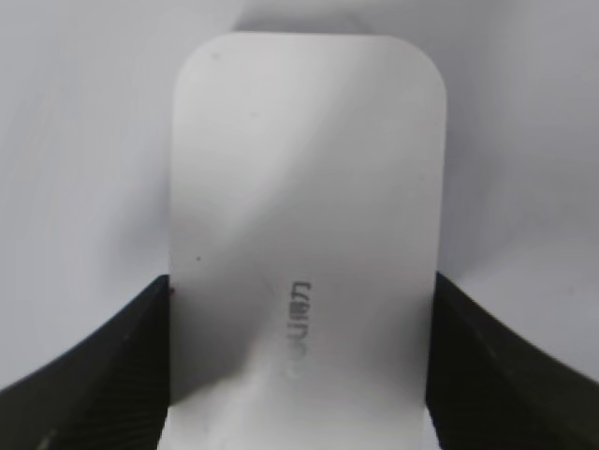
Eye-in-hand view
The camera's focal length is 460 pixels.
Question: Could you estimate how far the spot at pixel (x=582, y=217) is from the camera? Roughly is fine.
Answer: I'd estimate 14 centimeters.

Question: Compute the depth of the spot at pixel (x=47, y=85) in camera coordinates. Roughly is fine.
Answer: Close to 14 centimeters.

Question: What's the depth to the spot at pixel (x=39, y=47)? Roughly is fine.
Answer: Roughly 13 centimeters.

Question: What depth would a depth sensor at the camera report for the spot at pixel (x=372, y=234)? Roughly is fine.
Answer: 10 centimeters.

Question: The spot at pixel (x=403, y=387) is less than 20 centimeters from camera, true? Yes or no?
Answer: yes

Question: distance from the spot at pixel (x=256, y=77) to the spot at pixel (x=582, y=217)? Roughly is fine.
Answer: About 11 centimeters, straight-line.

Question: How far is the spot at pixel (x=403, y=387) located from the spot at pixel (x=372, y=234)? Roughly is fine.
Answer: The distance is about 4 centimeters.

